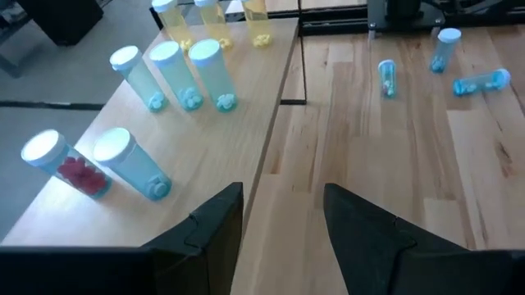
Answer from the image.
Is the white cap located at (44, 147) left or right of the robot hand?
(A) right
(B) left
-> B
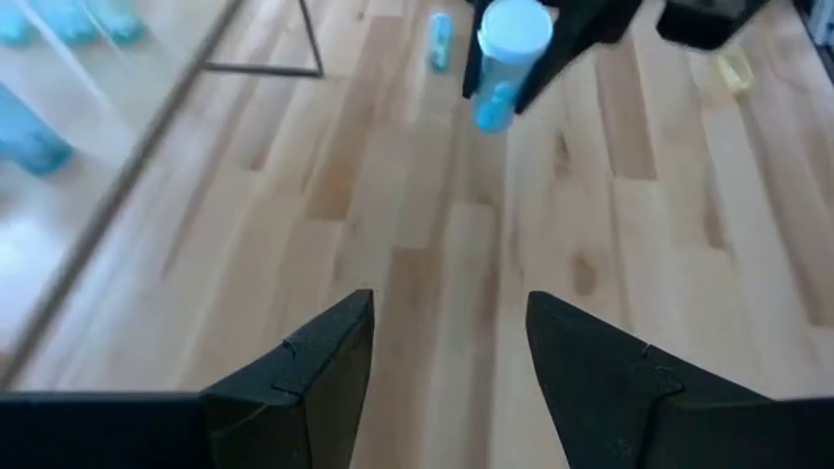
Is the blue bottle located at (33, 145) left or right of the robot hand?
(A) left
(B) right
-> A
